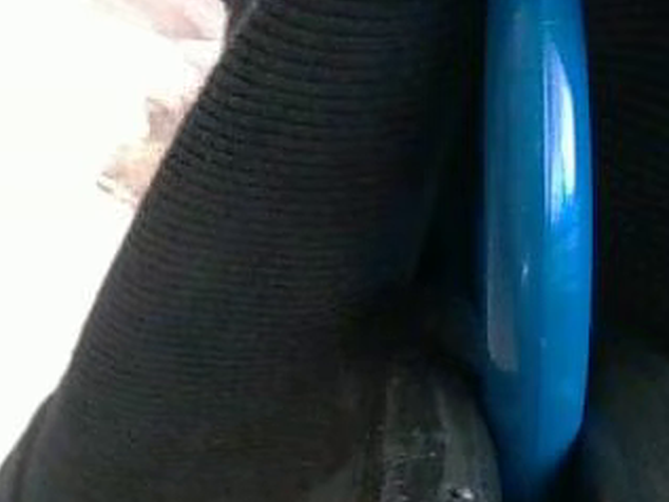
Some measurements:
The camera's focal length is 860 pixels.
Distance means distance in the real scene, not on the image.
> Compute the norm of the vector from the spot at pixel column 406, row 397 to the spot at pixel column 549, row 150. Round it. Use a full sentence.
The real-world distance between the spot at pixel column 406, row 397 and the spot at pixel column 549, row 150 is approximately 1 inch.
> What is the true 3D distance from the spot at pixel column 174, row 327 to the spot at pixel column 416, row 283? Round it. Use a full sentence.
The Euclidean distance from the spot at pixel column 174, row 327 to the spot at pixel column 416, row 283 measures 1 inch.
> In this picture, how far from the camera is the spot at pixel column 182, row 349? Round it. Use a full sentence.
The distance between the camera and the spot at pixel column 182, row 349 comes out to 4 inches.
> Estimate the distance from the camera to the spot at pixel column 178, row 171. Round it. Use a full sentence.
In camera coordinates, the spot at pixel column 178, row 171 has a depth of 3 inches.
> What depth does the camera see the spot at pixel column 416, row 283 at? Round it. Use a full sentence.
As far as I can tell, the spot at pixel column 416, row 283 is 4 inches from the camera.
